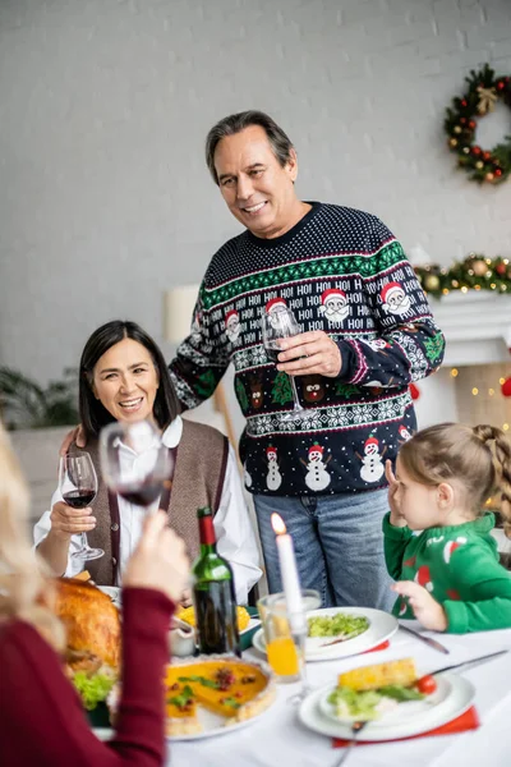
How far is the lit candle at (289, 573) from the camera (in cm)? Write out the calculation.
Edges: (277, 513), (299, 634)
True size ≈ 16.7 cm
Apparent size = √((299 − 277)² + (634 − 513)²) = 123 px
Focal length ≈ 890 px
Depth = focal length × true size ÷ apparent size = 890 × 16.7 ÷ 123 = 120.8 cm
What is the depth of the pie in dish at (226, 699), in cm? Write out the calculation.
Edges: (165, 693), (275, 693)
True size ≈ 16.1 cm
Apparent size = 275 − 165 = 110 px
Depth = focal length × true size ÷ apparent size = 890 × 16.1 ÷ 110 = 130.3 cm
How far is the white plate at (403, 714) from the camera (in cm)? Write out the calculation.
Edges: (298, 720), (473, 701)
True size ≈ 22.1 cm
Apparent size = √((473 − 298)² + (720 − 701)²) = 176 px
Depth = focal length × true size ÷ apparent size = 890 × 22.1 ÷ 176 = 111.8 cm
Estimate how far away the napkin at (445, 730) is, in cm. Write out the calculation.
Edges: (333, 747), (477, 714)
True size ≈ 18.3 cm
Apparent size = √((477 − 333)² + (747 − 714)²) = 148 px
Depth = focal length × true size ÷ apparent size = 890 × 18.3 ÷ 148 = 110.0 cm
